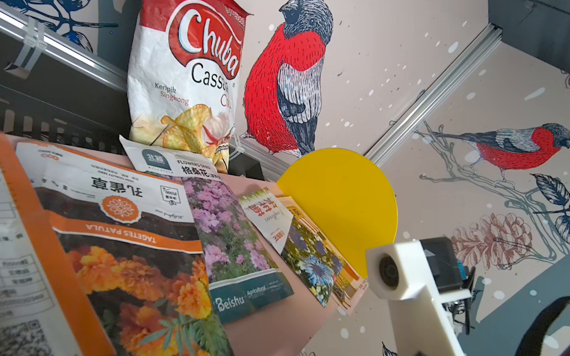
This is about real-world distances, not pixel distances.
The straight-line distance between point (64, 325) and point (78, 308) is 0.9 cm.
Seen from the camera, point (36, 79) lies at a depth of 27.0 cm.
Comparing point (220, 275) with point (148, 118), the nearer to the camera is point (220, 275).
The distance between the camera and point (64, 325) comes out to 10.9 cm.
